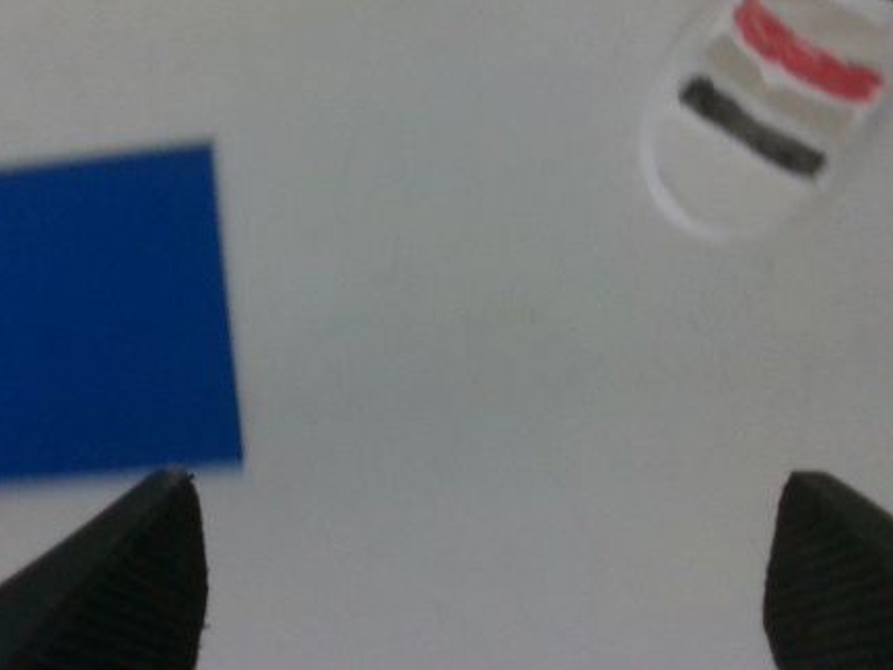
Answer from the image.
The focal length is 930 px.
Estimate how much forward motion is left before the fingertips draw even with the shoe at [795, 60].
13.2 centimeters
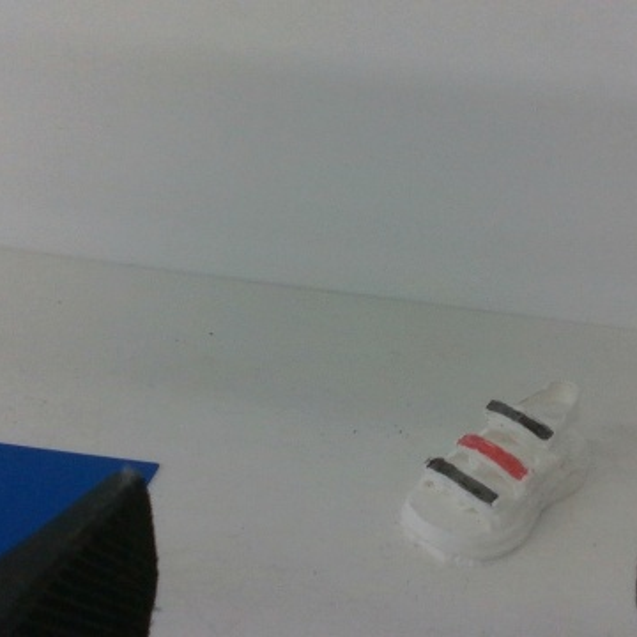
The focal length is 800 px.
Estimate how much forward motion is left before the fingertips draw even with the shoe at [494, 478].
22.7 centimeters
